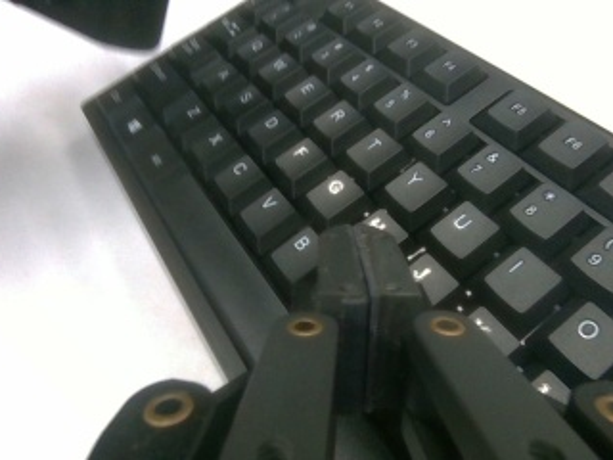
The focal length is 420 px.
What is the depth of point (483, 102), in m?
0.14
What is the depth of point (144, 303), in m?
0.14
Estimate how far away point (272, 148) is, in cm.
14.2
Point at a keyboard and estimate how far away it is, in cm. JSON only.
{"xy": [315, 119], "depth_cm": 14.7}
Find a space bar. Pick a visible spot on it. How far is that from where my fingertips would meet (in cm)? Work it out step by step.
Where the fingertips would meet: at (348, 254), depth ≈ 11.2 cm
Space bar: at (240, 296), depth ≈ 11.8 cm
Ahead = object depth - fingertip depth = 11.8 - 11.2 = 0.6 cm
Right of the fingertips ≈ -3.0 cm
Down from the fingertips ≈ 1.2 cm
Straight-line distance = sqrt(ahead^2 + right^2 + down^2) = sqrt(0.6^2 + (-3.0)^2 + 1.2^2) = 3.3 cm
